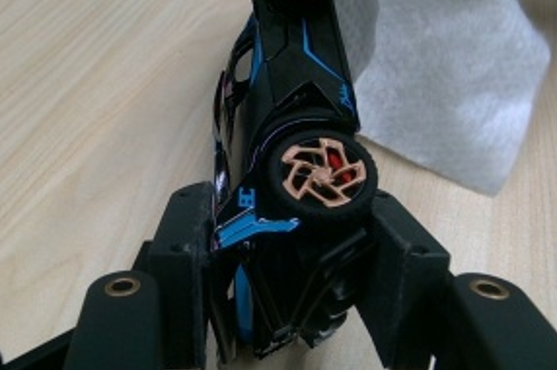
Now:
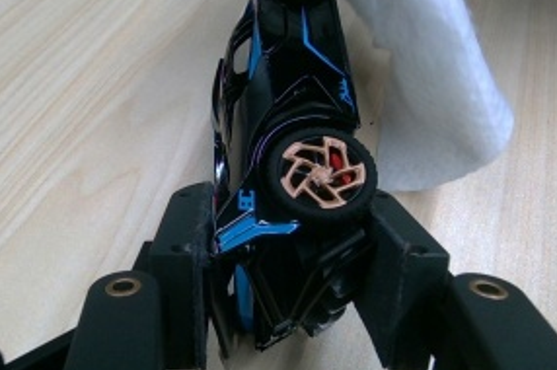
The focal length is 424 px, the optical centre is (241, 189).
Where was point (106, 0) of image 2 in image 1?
[60, 58]
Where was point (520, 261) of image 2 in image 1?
hidden
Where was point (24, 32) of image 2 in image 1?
out of view
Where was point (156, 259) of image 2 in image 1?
on the gripper
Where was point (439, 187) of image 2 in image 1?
hidden
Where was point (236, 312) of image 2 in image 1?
on the gripper
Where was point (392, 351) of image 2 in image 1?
on the gripper
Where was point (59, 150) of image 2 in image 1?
out of view
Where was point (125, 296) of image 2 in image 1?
on the gripper
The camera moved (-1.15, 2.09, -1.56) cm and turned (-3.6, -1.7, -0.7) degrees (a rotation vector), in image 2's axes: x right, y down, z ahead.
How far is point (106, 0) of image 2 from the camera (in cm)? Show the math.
Same point in image 1: (60, 58)
Lens distortion: small
Without the rotation = (60, 58) rotated by (3.6, 1.7, 0.7) degrees = (73, 28)
Disparity in x = 73 − 106 = -33 px
Pixels from centre = 73 − 241 = -168 px
Depth = (focal length × move right − pixels from centre × move ahead) ÷ disparity = (424 × (-1.15) − (-168) × (-1.56)) ÷ (-33) = (-487.6 − 262.08) ÷ (-33) = -749.68 ÷ (-33) = 22.7 cm
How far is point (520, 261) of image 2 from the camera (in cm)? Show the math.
Same point in image 1: hidden, so can't triangulate
Depth ≈ 13.9 cm
